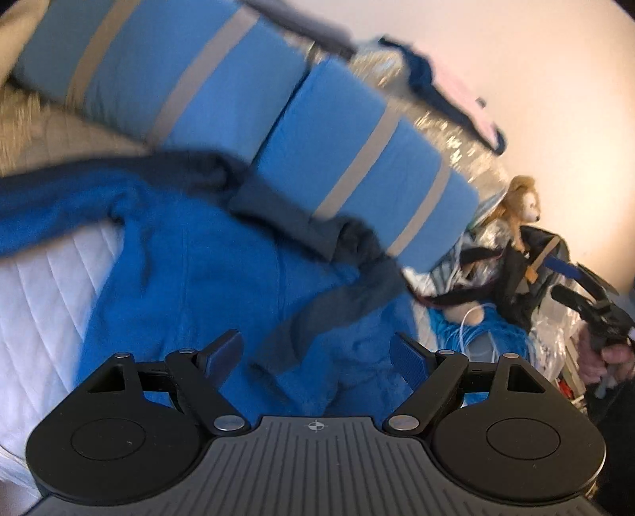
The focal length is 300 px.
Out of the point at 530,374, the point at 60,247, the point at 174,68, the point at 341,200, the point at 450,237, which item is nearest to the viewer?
the point at 530,374

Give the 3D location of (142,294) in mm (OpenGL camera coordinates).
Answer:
(-195, -31, -294)

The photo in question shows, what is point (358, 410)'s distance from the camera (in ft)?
1.263

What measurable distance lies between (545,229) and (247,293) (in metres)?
1.355

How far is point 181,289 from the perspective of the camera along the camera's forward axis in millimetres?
333

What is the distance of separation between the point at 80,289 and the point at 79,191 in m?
0.136

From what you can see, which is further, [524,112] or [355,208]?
[524,112]

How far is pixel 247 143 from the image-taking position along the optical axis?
0.532 metres

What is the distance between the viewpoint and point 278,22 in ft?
1.557

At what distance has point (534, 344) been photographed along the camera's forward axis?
0.684 meters

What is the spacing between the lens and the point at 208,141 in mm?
499

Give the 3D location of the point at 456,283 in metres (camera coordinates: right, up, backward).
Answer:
(0.405, -0.045, -0.779)

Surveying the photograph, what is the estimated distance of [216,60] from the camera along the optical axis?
422 mm

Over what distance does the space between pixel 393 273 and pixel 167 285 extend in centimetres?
46.6

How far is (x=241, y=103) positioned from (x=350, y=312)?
1.419 feet

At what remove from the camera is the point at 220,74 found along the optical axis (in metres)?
0.438

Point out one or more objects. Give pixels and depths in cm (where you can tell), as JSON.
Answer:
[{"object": "stuffed toy", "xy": [520, 206], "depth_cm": 93.7}, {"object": "white quilted bed", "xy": [44, 285]}, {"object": "bright blue garment", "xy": [206, 270], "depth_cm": 38.0}]

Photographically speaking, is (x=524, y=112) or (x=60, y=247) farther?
(x=524, y=112)
